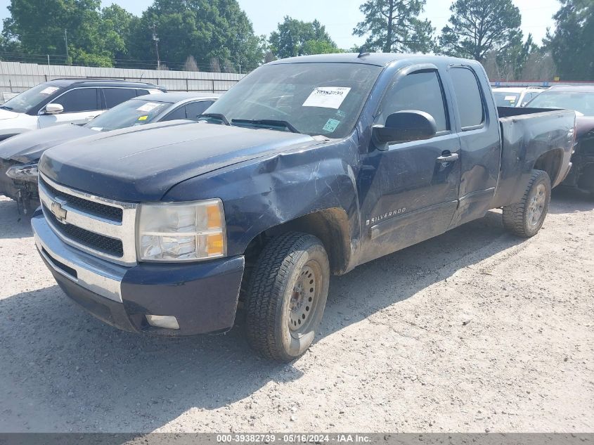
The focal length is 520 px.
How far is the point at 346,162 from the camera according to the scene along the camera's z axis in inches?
134

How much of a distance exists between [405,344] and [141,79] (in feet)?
84.0

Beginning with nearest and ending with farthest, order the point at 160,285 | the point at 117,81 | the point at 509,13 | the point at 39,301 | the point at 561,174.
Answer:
1. the point at 160,285
2. the point at 39,301
3. the point at 561,174
4. the point at 117,81
5. the point at 509,13

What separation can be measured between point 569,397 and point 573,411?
0.45ft

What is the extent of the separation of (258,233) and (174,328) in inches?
26.6

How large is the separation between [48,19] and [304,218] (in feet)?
233

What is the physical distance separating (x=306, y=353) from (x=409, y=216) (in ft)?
4.48

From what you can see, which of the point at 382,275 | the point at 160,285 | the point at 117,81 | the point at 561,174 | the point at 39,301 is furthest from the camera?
the point at 117,81

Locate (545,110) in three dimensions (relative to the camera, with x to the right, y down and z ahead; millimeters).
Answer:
(3153, -1425, 6555)

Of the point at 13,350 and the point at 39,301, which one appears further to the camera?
the point at 39,301

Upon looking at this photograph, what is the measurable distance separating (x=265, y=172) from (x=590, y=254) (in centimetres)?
430

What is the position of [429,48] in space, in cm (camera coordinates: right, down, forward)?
(1891, -2481, 7362)

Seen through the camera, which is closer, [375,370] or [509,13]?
[375,370]

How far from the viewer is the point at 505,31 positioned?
73312mm

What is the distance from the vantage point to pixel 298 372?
3.23m

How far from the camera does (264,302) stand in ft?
9.88

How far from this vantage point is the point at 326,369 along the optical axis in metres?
3.28

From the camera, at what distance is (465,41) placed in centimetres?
7506

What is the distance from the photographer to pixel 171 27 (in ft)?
262

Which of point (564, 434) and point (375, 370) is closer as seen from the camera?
point (564, 434)

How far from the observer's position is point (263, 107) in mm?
3998

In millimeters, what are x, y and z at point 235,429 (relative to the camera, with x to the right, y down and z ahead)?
(-319, 1079, 2701)

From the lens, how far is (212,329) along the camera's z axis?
2.83 meters
